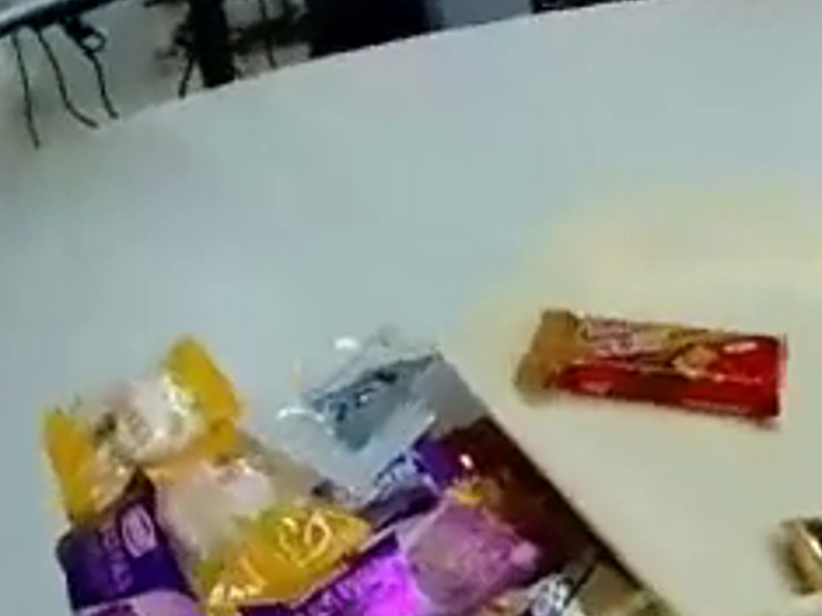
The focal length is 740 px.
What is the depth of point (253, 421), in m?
0.222
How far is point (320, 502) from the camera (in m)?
0.193
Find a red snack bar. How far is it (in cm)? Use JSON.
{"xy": [725, 372], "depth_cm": 22.3}
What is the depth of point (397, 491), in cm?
19.9
